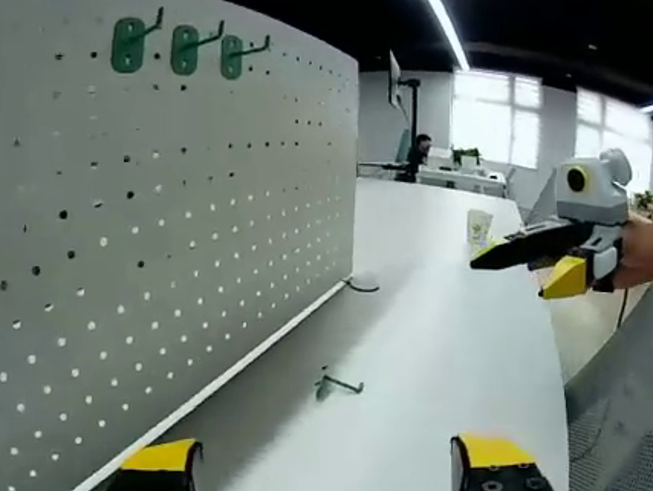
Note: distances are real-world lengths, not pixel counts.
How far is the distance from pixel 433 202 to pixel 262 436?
4.257ft

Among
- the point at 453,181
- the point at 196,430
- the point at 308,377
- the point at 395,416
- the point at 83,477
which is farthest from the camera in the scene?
the point at 453,181

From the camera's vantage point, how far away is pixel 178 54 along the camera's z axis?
198mm

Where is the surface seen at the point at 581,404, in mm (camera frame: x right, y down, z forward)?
(296, 168, 250)

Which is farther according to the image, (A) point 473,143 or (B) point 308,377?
(A) point 473,143

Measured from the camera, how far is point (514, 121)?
470.4 cm

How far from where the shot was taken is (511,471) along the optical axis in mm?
66

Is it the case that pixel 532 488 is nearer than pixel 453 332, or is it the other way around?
pixel 532 488

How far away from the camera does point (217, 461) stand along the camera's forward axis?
0.211 metres

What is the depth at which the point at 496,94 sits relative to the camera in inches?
185.71

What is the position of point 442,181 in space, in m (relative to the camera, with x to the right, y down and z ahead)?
(1.372, -0.794, 3.644)

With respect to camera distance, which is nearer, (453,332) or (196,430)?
(196,430)

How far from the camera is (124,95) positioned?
6.73 inches

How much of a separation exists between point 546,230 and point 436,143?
18.467 ft

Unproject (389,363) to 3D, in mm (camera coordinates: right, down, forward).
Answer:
(72, 132, 344)

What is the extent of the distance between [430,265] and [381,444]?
17.78 inches

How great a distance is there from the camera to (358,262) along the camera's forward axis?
2.114ft

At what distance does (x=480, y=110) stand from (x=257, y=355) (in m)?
5.901

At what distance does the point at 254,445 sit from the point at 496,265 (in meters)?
0.273

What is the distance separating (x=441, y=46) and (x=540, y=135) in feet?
7.549

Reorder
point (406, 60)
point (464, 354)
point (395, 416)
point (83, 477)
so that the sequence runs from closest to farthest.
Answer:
1. point (83, 477)
2. point (395, 416)
3. point (464, 354)
4. point (406, 60)

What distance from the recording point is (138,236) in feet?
0.669

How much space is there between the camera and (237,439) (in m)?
0.235
